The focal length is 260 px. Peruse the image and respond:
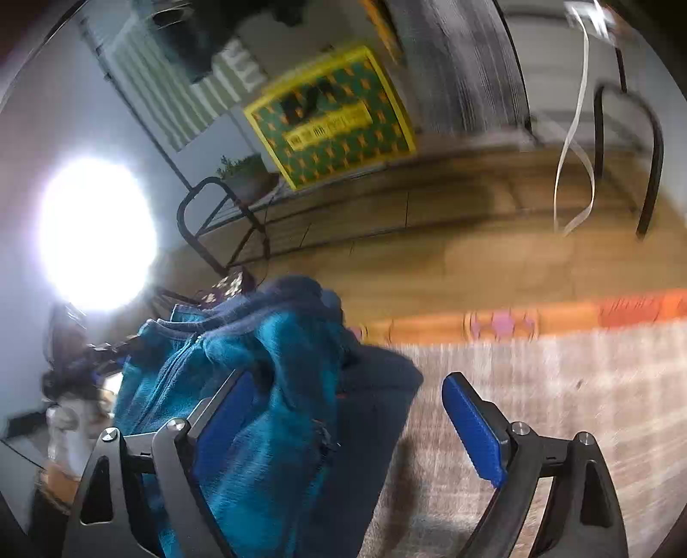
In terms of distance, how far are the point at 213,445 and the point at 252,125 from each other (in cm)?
66.2

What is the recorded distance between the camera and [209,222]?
919mm

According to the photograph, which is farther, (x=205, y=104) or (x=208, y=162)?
(x=208, y=162)

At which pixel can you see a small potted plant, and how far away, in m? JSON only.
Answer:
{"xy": [244, 175], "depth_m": 0.735}

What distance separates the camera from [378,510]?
4.36 inches

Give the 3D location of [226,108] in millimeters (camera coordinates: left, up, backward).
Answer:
(322, 508, -534)

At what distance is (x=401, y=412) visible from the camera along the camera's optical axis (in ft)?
0.42

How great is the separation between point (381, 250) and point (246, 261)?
56.7 cm

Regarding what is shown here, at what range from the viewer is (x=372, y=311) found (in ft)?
2.08

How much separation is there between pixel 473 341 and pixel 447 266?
504 mm

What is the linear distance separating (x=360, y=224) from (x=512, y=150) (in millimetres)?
526

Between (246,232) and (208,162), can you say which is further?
(246,232)

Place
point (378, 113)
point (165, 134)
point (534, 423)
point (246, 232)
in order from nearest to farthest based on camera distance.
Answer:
point (534, 423)
point (378, 113)
point (165, 134)
point (246, 232)

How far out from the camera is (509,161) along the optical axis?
0.72 meters

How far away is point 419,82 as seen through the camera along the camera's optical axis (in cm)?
29.0

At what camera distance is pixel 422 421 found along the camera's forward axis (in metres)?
0.13

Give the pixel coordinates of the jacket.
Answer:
(257, 386)

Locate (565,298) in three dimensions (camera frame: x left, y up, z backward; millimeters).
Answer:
(-475, -4, -429)

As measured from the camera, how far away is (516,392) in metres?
0.12

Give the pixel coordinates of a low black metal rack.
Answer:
(223, 222)
